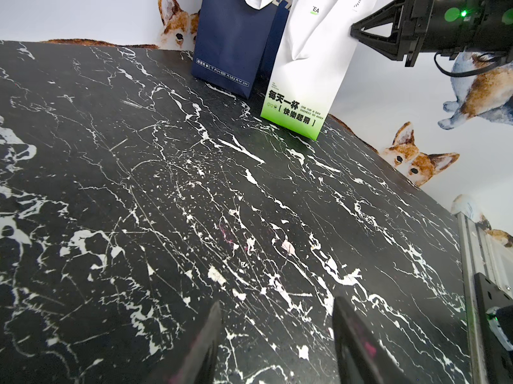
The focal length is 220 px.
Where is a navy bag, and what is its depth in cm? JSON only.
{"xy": [233, 26], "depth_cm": 35.5}
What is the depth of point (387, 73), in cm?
53.5
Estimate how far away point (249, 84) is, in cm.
41.6
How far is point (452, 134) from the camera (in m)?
0.510
